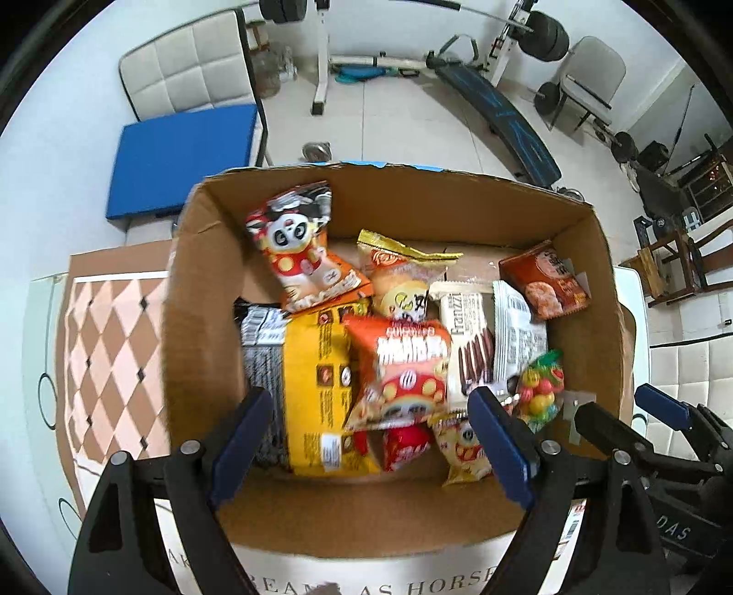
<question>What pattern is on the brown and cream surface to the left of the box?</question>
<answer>It has a pattern of diamond shapes in brown and pale tones.</answer>
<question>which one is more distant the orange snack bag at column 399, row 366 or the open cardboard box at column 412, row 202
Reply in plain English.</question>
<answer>Out of the orange snack bag at column 399, row 366 and the open cardboard box at column 412, row 202, the one further from the camera is the open cardboard box.</answer>
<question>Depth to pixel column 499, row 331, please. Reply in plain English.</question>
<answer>Relative to the camera, pixel column 499, row 331 sits at a depth of 0.213 metres.</answer>
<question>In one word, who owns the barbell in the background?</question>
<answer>Unknown</answer>
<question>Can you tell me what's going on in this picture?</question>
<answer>A gripper's dark jaws reach over an open container of assorted packaged snacks, with chairs and weightlifting equipment in the room behind it.</answer>
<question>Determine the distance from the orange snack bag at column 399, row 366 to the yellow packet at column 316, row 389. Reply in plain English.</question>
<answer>The yellow packet at column 316, row 389 lies at a distance from the orange snack bag at column 399, row 366 of about 0.069 metres.</answer>
